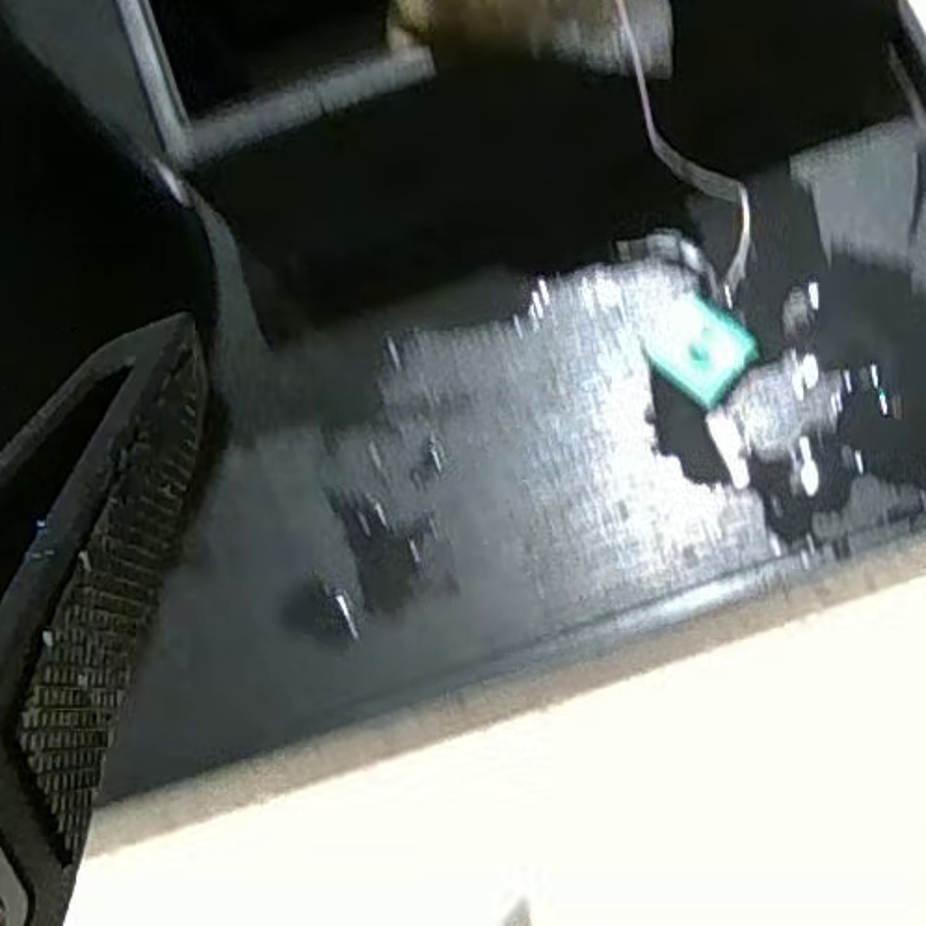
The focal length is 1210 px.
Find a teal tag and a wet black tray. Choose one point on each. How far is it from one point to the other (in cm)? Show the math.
Teal tag: at (696, 343), depth ≈ 27.8 cm
Wet black tray: at (482, 510), depth ≈ 27.6 cm
Difference in the image plane ≈ 6.2 cm
Depth difference = 27.8 - 27.6 = 0.2 cm
Distance = √(difference in the image plane² + depth difference²) = √(6.2² + 0.2²) = 6.2 cm
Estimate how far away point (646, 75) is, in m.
0.27
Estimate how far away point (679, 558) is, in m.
0.27
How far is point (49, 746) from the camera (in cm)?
8.1
